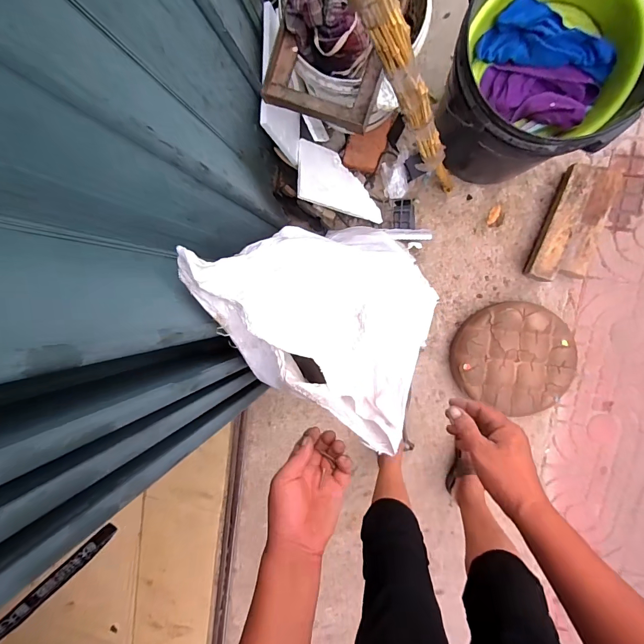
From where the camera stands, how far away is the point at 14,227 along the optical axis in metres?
0.369

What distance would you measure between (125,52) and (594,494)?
5.136ft

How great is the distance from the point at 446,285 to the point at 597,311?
0.459 m

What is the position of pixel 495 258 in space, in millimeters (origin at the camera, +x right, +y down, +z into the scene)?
(510, -187, 1074)

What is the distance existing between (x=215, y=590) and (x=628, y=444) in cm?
140.7

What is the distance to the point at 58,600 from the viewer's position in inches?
49.69

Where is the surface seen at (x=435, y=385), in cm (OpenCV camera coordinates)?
(35.0, 19.5, 112.4)

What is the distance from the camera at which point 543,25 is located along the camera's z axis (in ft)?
2.404

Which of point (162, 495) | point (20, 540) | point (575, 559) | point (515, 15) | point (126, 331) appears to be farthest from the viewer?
point (162, 495)

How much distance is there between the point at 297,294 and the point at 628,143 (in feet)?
3.679

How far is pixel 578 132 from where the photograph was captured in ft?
2.544

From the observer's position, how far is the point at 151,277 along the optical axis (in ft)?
1.873

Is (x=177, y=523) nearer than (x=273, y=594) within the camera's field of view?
No

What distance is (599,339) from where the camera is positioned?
43.39 inches

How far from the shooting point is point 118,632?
1.327 metres

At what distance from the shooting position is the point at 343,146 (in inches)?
41.65

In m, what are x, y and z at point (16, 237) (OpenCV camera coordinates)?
(-0.314, -0.087, 0.375)

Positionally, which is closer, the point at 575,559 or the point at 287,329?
the point at 575,559

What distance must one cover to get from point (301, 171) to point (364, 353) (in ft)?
2.057

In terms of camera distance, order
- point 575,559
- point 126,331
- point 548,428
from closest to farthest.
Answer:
point 575,559, point 126,331, point 548,428

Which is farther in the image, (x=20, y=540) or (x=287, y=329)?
(x=287, y=329)

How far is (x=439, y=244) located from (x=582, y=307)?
472 mm

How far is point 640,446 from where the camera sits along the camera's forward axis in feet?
3.704
